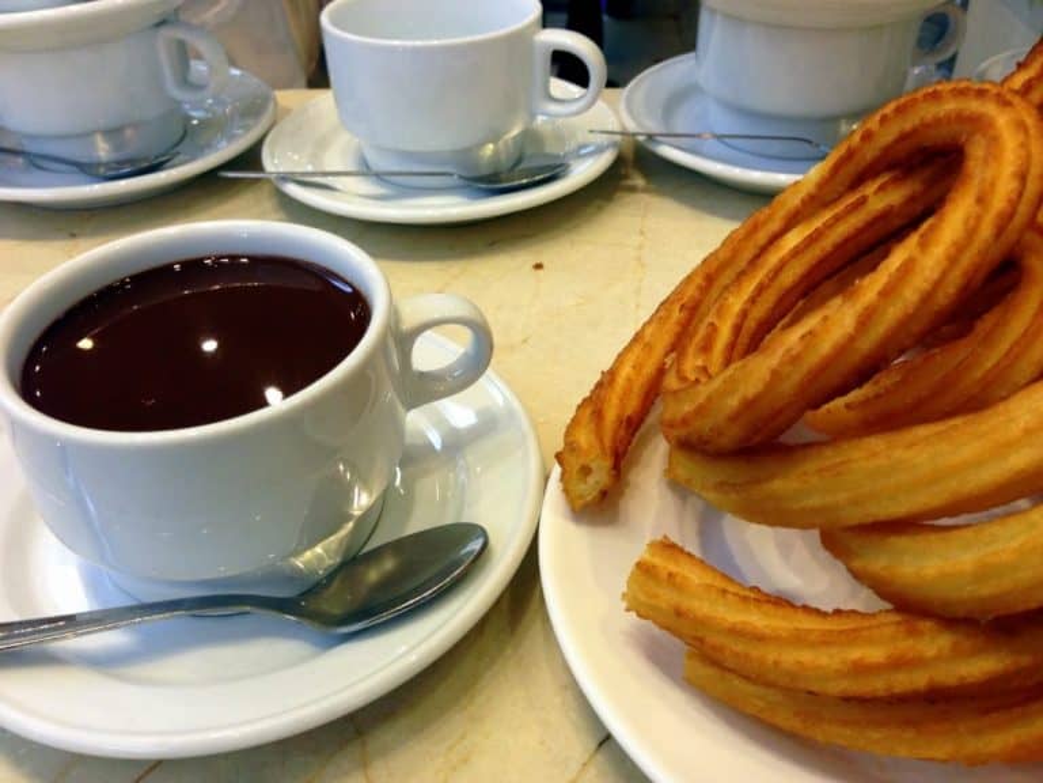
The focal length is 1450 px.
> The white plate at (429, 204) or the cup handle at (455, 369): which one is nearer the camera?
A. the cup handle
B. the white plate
A
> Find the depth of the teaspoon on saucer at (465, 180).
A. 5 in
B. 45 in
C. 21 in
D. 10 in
C
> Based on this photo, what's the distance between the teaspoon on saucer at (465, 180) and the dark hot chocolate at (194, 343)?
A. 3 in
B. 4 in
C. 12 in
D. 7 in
D
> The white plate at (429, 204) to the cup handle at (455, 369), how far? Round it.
6 in.
